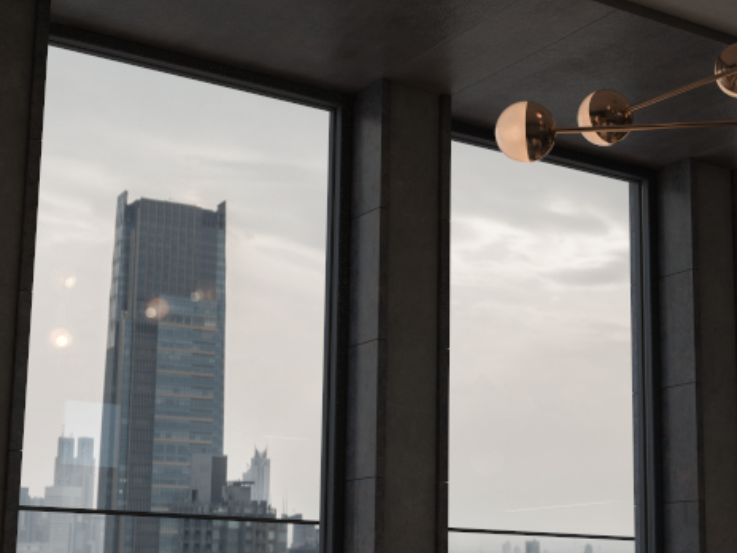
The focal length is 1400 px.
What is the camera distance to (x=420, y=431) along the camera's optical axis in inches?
243

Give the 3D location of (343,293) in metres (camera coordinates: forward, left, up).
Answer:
(6.37, 0.11, -0.08)

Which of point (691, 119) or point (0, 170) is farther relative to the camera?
point (691, 119)

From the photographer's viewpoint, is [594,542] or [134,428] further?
[594,542]

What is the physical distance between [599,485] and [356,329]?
1.64m

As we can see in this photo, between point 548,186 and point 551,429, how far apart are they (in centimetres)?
125

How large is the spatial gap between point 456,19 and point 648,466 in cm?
271

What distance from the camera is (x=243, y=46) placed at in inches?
240

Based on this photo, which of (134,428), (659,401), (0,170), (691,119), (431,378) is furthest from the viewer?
(659,401)

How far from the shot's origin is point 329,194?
6.48 m

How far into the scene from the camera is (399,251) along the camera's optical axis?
6.30 m

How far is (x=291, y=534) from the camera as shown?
604 centimetres

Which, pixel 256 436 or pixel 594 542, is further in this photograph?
pixel 594 542

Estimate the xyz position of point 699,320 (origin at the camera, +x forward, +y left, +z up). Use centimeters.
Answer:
(718, -171, -23)

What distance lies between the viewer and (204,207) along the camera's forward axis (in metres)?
6.13

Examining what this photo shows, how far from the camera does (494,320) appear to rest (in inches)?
270

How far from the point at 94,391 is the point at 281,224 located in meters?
1.17

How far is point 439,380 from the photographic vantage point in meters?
6.26

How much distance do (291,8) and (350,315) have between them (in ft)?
4.66

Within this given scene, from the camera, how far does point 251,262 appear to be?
6198 mm

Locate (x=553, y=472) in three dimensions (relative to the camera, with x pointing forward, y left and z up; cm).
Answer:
(686, -92, -97)

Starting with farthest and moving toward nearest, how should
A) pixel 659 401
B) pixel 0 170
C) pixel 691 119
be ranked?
pixel 659 401
pixel 691 119
pixel 0 170

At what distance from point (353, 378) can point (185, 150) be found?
4.06ft
